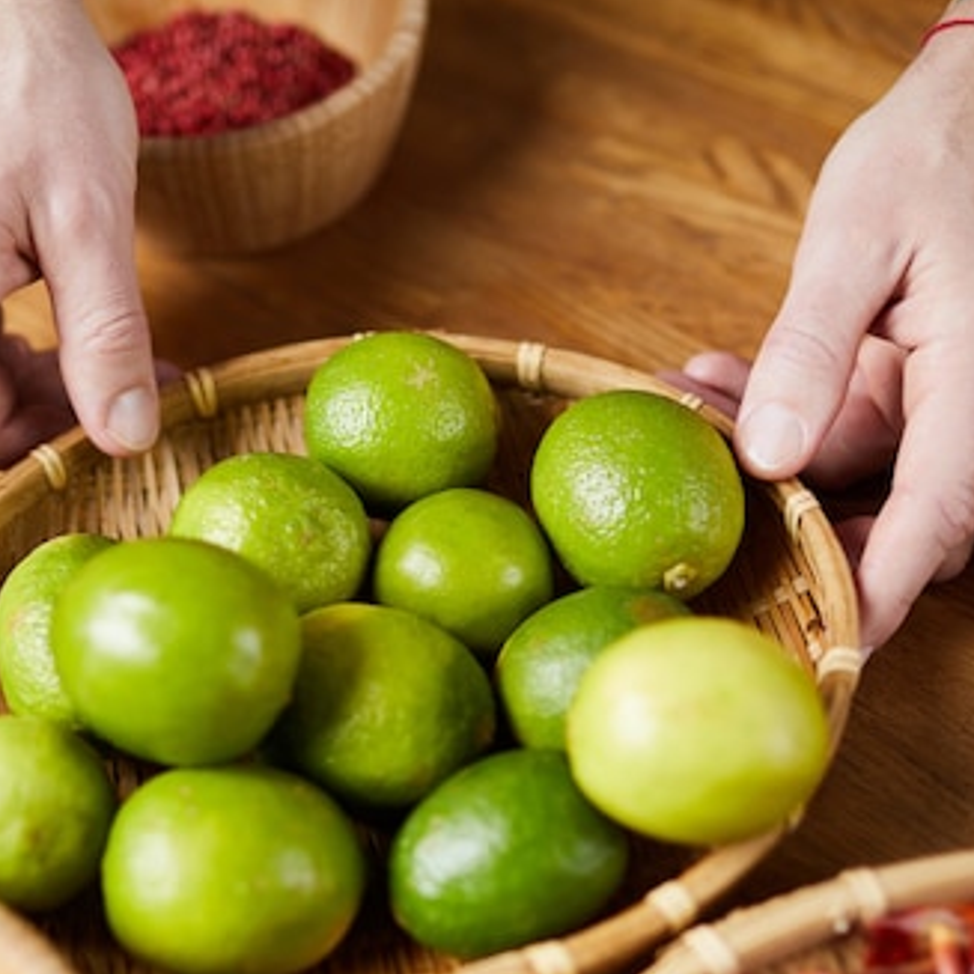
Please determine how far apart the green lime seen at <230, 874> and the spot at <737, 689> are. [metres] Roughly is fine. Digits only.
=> 0.12
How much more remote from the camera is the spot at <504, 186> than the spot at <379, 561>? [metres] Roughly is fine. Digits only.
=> 0.18
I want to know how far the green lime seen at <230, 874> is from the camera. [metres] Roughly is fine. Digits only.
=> 0.50
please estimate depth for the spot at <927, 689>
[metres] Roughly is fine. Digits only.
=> 0.60
